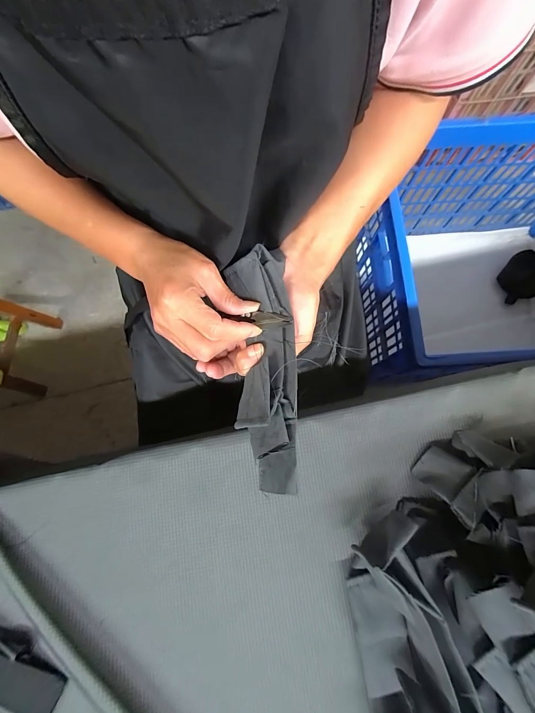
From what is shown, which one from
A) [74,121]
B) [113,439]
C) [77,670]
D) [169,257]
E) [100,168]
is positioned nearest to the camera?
[74,121]

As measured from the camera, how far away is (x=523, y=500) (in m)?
0.23

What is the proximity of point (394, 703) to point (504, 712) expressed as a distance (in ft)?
0.27

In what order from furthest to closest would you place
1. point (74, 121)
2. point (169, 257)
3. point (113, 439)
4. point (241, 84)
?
point (113, 439) > point (169, 257) > point (74, 121) > point (241, 84)

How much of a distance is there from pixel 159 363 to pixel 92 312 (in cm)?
91.5

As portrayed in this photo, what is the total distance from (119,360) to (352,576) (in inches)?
45.77

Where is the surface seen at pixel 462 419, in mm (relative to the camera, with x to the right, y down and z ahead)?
(208, 67, 317)

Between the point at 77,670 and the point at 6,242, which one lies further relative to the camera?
the point at 6,242

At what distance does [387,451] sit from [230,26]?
32.5 cm

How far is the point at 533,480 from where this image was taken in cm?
23.0

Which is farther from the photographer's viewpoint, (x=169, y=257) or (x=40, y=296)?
(x=40, y=296)

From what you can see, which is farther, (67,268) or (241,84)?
(67,268)

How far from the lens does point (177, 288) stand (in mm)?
215

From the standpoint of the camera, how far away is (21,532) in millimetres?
295

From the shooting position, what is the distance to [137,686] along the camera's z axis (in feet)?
0.87

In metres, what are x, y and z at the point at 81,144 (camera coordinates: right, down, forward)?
(-0.109, -0.125, 0.175)

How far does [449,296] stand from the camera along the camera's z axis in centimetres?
132.3

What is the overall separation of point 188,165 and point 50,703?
452mm

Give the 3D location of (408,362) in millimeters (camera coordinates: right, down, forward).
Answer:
(325, 13, 686)

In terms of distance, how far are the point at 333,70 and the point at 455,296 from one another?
4.636 ft

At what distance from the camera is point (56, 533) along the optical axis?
29.7cm

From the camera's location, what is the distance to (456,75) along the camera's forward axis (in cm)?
21.0

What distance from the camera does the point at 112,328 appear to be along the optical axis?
3.991ft
